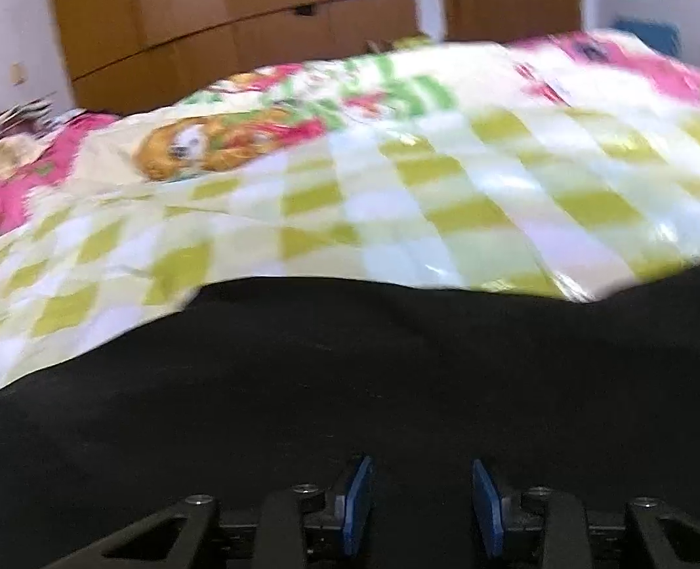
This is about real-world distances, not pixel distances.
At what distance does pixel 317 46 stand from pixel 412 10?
0.48m

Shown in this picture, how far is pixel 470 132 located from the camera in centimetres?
54.7

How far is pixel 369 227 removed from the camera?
363mm

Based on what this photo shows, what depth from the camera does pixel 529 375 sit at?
16.4 cm

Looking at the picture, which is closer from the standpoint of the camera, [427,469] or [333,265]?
[427,469]

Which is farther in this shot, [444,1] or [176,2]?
[444,1]

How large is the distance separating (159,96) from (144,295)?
2.09 meters

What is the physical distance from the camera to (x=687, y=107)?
1.897 feet

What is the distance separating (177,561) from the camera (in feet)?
0.22

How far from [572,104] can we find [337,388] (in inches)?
23.00

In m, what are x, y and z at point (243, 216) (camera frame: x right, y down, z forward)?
(-0.092, -0.059, 0.412)

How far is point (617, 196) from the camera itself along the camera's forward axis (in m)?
0.36

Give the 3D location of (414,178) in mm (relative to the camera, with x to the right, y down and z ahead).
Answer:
(57, -98, 440)

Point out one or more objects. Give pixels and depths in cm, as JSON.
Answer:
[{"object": "black pants", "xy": [418, 370], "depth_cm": 17.3}, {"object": "bed", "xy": [418, 192], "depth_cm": 40.9}]

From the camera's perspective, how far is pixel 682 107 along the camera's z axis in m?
0.58

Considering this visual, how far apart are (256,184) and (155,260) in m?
0.18

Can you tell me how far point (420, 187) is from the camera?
419 millimetres

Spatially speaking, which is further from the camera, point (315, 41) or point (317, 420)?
point (315, 41)
